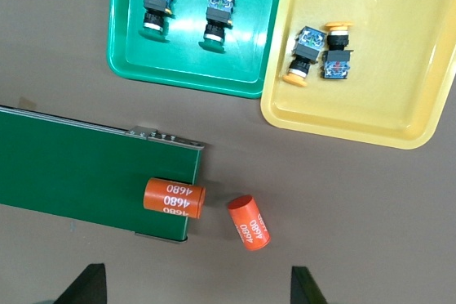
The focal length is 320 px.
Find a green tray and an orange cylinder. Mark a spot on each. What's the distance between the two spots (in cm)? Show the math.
Green tray: at (179, 63), depth: about 49.0 cm
Orange cylinder: at (245, 212), depth: about 50.4 cm
Gap in the image plane: about 25.5 cm
Depth gap = 50.4 - 49.0 = 1.4 cm
Distance = sqrt(gap in the image plane^2 + depth gap^2) = sqrt(25.5^2 + 1.4^2) = 25.5 cm
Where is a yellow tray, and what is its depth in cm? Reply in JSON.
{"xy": [413, 10], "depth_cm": 45.0}
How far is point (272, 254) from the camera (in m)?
0.571
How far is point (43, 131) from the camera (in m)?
0.459
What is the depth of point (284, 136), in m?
0.512
